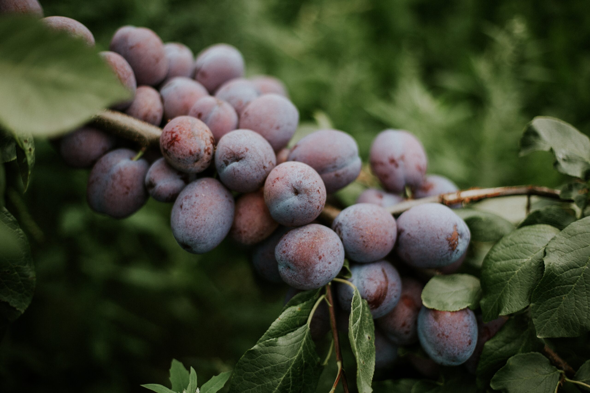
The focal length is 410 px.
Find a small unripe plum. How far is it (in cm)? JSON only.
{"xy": [202, 215], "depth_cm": 21.2}
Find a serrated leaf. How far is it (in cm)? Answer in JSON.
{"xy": [513, 270], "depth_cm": 21.3}
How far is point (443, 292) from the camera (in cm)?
22.4
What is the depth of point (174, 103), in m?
0.25
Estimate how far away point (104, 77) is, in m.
0.13
